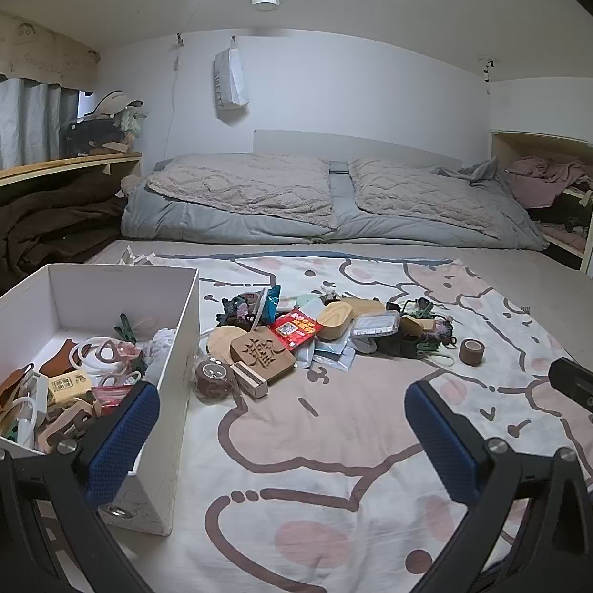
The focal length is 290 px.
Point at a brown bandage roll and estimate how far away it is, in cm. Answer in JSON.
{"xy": [471, 348], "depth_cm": 38.4}
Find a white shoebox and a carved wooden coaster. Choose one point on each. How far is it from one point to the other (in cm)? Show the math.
White shoebox: at (63, 301), depth ≈ 38.0 cm
Carved wooden coaster: at (257, 348), depth ≈ 39.1 cm
Gap across the image ≈ 32.4 cm
Depth gap = 39.1 - 38.0 = 1.1 cm
Distance = √(gap across the image² + depth gap²) = √(32.4² + 1.1²) = 32.4 cm
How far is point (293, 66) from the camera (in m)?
1.047
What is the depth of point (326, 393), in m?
0.344
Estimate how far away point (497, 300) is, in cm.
55.7
